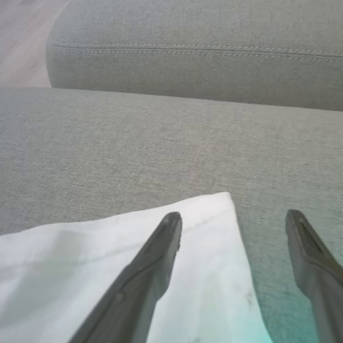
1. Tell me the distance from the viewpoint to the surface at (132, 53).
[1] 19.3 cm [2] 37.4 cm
2
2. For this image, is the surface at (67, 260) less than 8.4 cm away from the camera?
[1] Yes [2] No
2
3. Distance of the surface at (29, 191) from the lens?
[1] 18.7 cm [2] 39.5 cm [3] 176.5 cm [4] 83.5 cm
1
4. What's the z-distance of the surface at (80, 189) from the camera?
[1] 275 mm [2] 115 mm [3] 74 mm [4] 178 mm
4
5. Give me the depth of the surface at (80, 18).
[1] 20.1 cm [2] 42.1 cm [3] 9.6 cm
2
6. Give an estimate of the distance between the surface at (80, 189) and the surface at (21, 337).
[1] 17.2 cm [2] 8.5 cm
2
